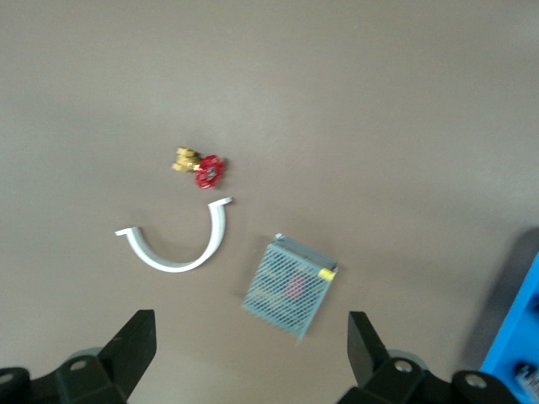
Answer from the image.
Question: L/R offset to the half-hidden white bracket from the tips? Tell me briefly.
Answer: About 20.0 centimetres left.

Question: Distance of the half-hidden white bracket from the lens? Tell me briefly.
Answer: 53.1 centimetres.

